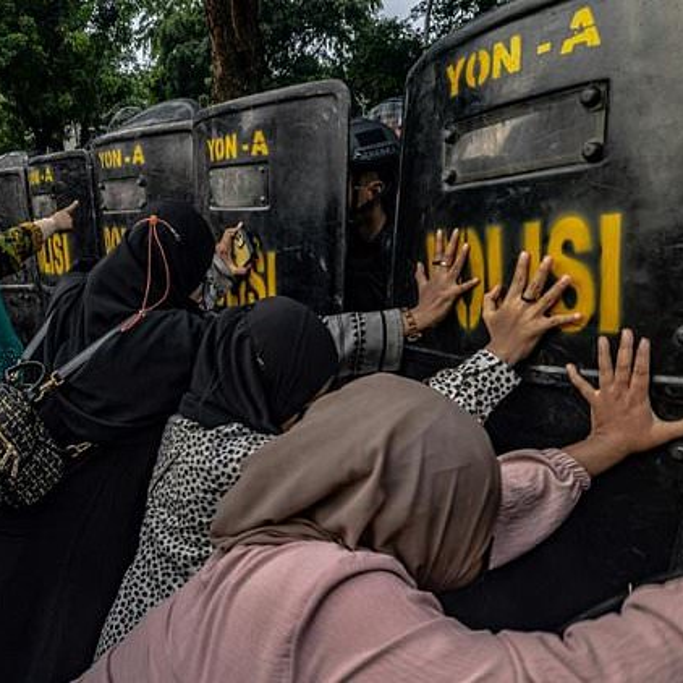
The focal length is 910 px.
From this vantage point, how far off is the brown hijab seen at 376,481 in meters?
1.01
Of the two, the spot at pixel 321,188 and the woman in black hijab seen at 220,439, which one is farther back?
spot at pixel 321,188
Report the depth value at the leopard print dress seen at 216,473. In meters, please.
1.38
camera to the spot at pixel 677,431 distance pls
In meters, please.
1.31
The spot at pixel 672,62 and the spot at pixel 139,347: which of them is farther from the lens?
spot at pixel 139,347
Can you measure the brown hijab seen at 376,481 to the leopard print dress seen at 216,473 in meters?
0.43
